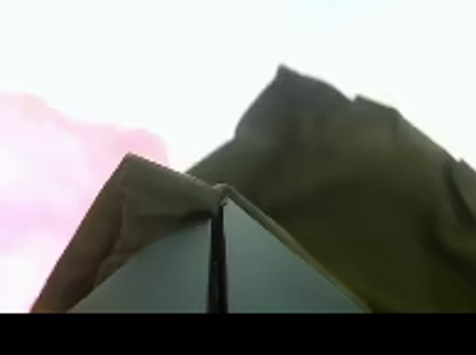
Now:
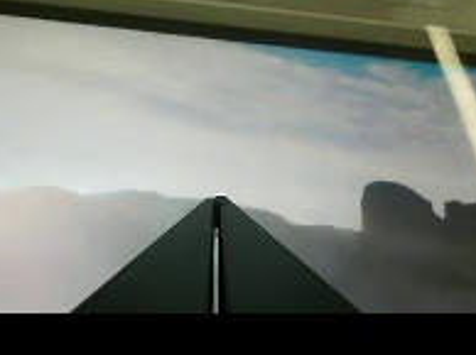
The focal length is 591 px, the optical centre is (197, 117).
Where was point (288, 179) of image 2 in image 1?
[224, 93]
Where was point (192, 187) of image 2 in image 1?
[99, 112]
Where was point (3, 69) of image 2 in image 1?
out of view
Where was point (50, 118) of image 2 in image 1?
out of view
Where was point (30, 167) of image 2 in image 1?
out of view
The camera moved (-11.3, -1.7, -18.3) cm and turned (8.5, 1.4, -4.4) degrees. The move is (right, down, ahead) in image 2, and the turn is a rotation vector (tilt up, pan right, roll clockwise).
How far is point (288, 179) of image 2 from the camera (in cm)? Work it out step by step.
Same point in image 1: (224, 93)
Lens distortion: small
Without the rotation = (224, 93) rotated by (-8.5, -1.4, 4.4) degrees = (208, 182)
Disparity in x = 208 - 288 = -80 px
Pixels from centre = 208 - 197 = 11 px
Depth = (focal length * move right - pixels from centre * move ahead) / disparity = (591 * (-11.3) - 11 * (-18.3)) / (-80) = (-6678.3 - (-201.3)) / (-80) = -6477 / (-80) = 81.0 cm
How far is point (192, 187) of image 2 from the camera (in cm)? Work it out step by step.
Same point in image 1: (99, 112)
Lens distortion: small
Without the rotation = (99, 112) rotated by (-8.5, -1.4, 4.4) degrees = (80, 192)
Disparity in x = 80 - 192 = -112 px
Pixels from centre = 80 - 197 = -117 px
Depth = (focal length * move right - pixels from centre * move ahead) / disparity = (591 * (-11.3) - (-117) * (-18.3)) / (-112) = (-6678.3 - 2141.1) / (-112) = -8819.4 / (-112) = 78.7 cm
